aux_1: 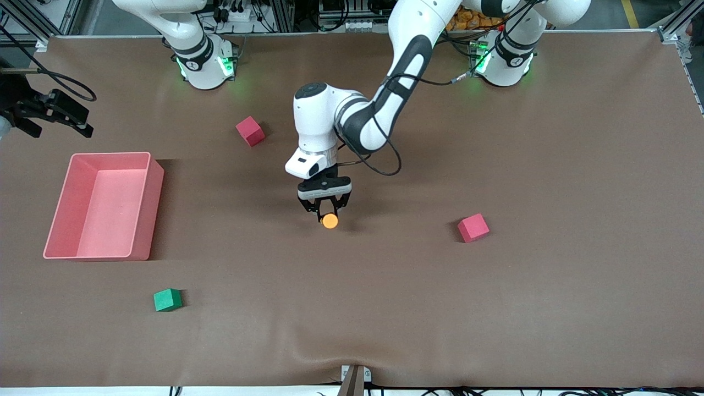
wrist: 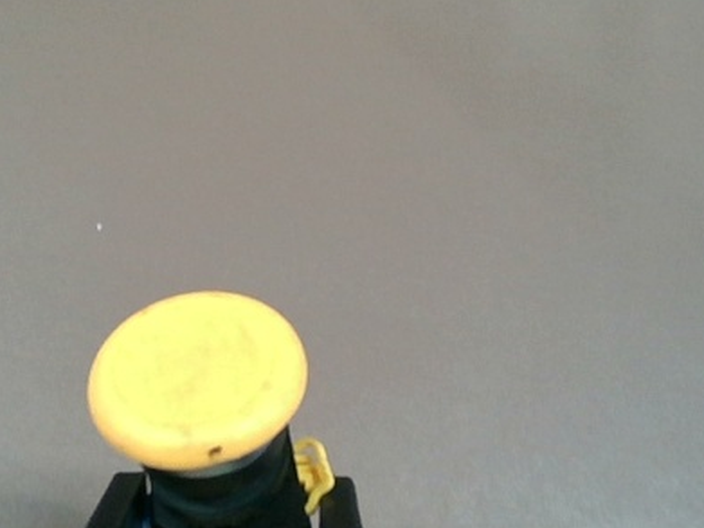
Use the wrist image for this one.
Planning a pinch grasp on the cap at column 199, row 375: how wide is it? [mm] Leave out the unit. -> 38
